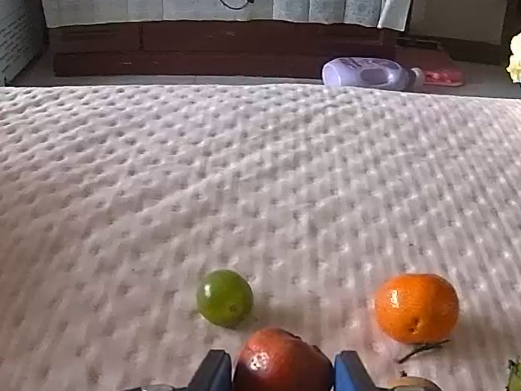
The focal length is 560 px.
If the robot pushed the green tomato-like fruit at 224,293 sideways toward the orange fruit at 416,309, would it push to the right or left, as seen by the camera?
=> Right.
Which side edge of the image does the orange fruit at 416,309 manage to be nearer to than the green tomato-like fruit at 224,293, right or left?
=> Right.
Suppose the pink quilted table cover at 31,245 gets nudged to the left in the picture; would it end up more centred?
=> No.
